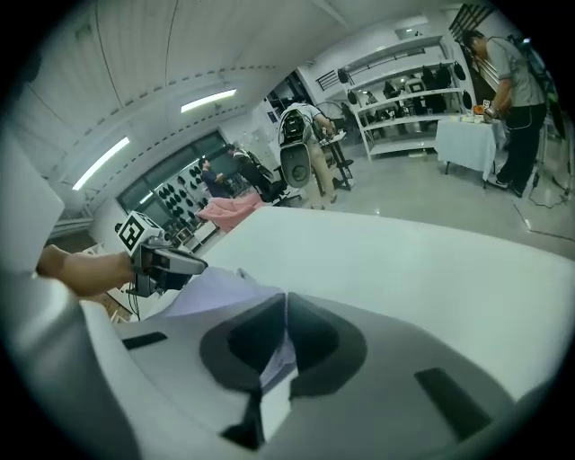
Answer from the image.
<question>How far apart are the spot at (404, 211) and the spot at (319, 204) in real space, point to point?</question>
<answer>About 38.8 in, straight-line.</answer>
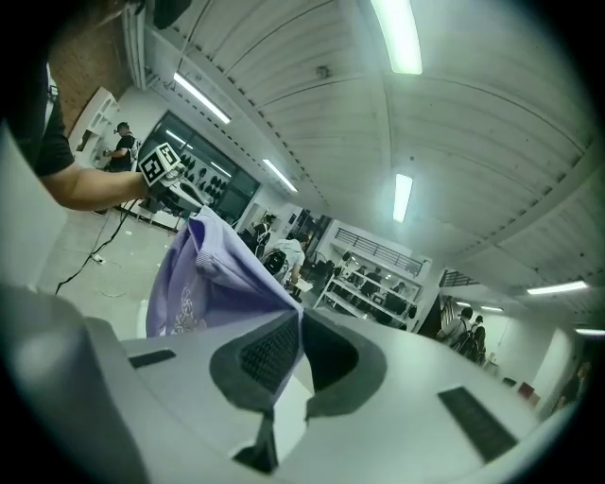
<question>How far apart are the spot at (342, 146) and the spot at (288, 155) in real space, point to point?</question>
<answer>About 48.7 in, straight-line.</answer>
